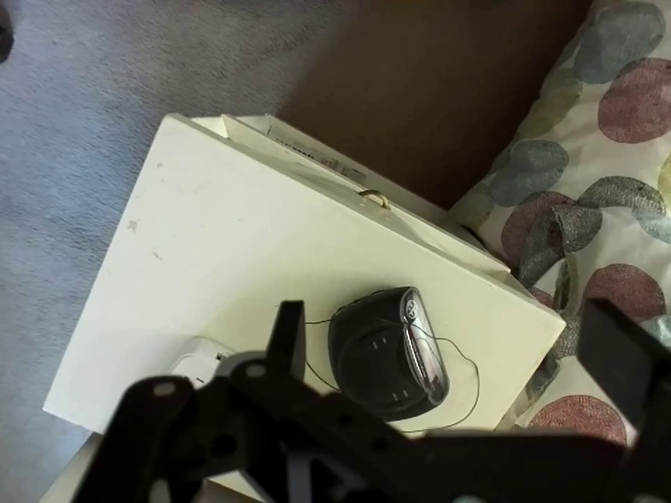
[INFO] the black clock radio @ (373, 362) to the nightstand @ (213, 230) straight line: 20.6 cm
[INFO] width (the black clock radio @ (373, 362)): 10.9 cm
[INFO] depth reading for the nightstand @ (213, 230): 51.2 cm
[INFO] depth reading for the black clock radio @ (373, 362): 49.7 cm
